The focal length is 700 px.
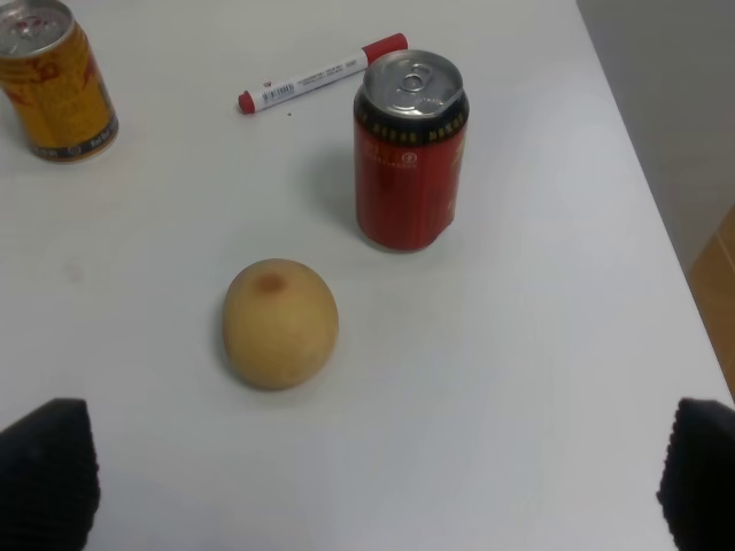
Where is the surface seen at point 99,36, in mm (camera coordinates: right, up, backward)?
(-225, 199, -587)

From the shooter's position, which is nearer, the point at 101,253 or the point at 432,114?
the point at 432,114

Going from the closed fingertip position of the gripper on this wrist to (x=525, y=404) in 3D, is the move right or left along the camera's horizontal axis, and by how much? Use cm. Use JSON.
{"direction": "right", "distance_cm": 8.7}

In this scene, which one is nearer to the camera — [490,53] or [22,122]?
[22,122]

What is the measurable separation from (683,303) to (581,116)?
17.9 cm

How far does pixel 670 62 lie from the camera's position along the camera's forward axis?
0.842m

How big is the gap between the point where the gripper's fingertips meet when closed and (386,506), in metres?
0.265

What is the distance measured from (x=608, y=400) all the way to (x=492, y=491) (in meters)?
0.092

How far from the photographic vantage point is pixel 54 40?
0.438m

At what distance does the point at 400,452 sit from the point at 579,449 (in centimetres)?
10.0

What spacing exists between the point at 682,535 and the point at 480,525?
26.4 cm

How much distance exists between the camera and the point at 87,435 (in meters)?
0.117

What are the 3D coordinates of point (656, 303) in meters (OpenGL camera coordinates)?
(0.183, -0.018, -0.451)

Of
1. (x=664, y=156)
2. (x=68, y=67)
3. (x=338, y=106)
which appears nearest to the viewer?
(x=68, y=67)

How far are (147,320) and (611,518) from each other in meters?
0.287

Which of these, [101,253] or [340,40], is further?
[340,40]

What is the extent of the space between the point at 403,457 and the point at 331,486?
42mm

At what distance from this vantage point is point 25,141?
1.680 ft

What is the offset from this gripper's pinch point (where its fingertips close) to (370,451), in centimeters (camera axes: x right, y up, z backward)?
(-0.2, -6.7, -26.6)

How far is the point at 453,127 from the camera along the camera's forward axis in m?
0.383

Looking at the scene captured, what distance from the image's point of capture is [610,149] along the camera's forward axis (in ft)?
1.748

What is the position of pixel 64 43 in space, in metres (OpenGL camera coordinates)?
(-0.190, 0.145, -0.440)

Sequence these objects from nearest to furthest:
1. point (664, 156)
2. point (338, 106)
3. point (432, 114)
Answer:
point (432, 114), point (338, 106), point (664, 156)

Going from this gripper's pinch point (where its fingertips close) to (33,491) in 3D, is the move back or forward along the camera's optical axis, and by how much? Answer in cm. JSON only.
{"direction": "back", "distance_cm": 2.3}

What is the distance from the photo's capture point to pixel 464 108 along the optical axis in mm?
388

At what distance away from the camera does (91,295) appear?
43.9 centimetres

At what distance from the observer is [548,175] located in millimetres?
515
